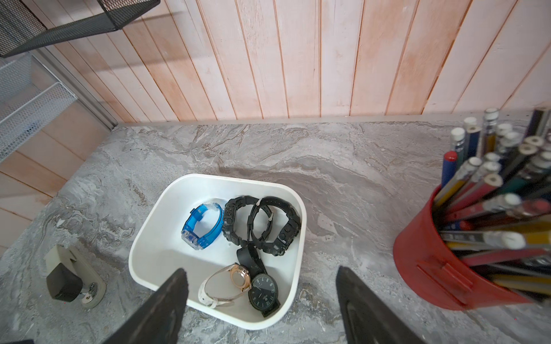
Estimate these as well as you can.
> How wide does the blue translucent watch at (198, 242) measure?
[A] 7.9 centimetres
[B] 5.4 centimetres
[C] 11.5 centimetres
A
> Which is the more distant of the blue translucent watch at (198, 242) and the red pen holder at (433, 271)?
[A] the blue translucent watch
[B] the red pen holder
A
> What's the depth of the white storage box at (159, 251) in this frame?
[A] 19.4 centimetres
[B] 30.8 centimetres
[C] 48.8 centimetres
B
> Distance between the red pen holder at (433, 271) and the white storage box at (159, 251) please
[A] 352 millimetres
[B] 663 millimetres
A
